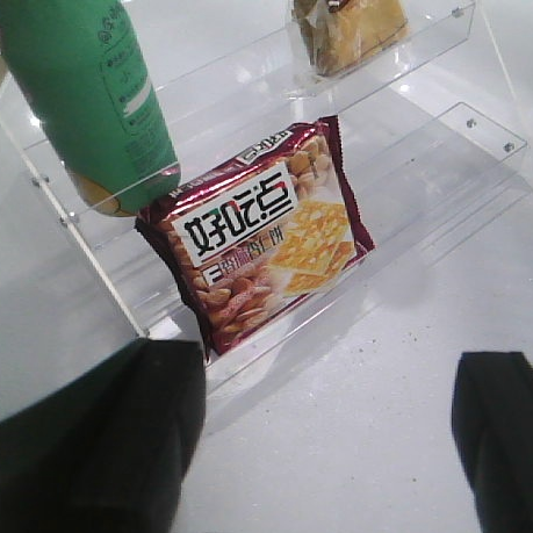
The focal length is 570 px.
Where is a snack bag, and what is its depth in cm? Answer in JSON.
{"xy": [259, 235], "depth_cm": 36.4}
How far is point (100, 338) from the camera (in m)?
0.43
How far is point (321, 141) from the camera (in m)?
0.37
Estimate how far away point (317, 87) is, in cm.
41.8
